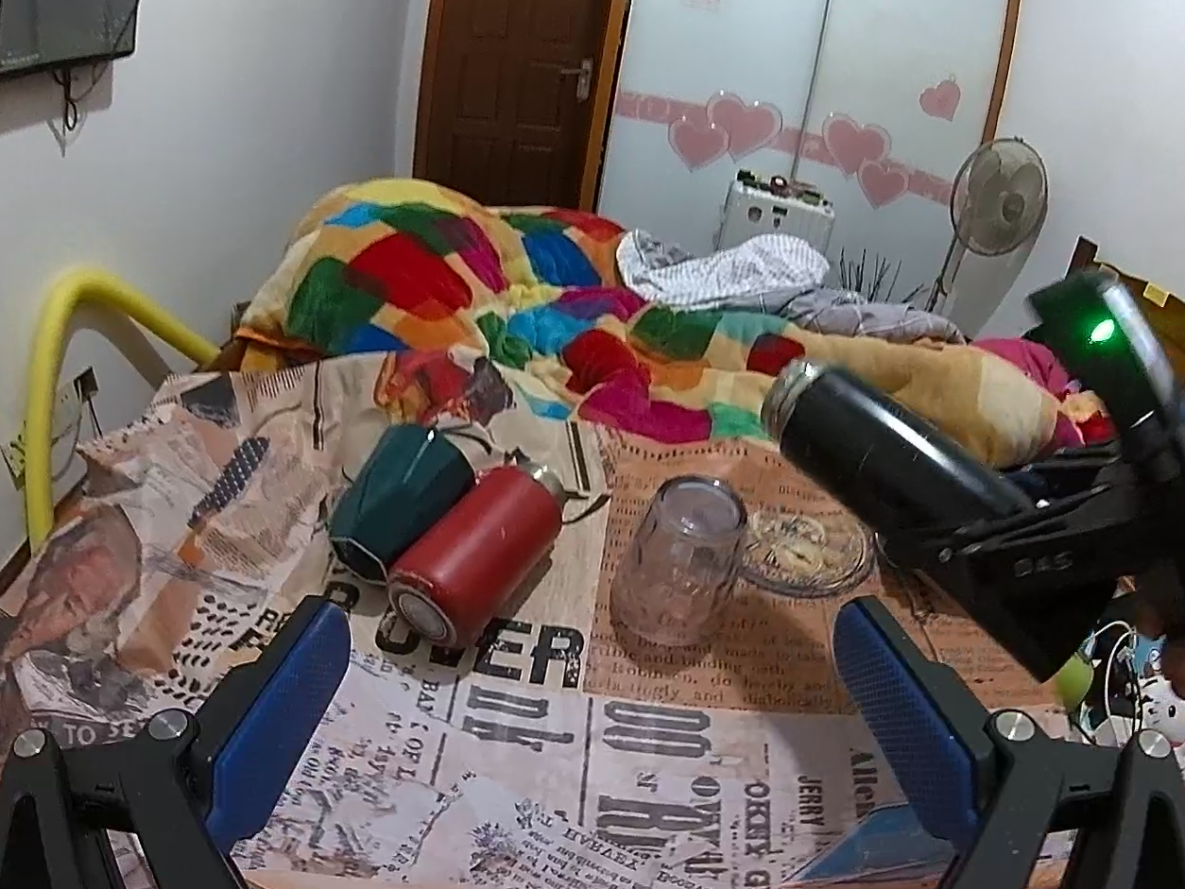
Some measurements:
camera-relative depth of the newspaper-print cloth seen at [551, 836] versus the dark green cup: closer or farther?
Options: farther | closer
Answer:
closer
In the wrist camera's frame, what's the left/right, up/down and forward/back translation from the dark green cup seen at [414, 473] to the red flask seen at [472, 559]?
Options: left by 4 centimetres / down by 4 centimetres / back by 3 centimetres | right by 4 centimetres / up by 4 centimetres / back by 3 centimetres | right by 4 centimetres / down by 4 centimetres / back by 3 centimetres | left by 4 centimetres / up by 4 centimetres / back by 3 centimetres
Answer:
right by 4 centimetres / down by 4 centimetres / back by 3 centimetres
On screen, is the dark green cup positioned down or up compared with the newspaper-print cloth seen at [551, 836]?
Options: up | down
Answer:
up
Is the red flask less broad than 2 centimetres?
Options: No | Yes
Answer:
No
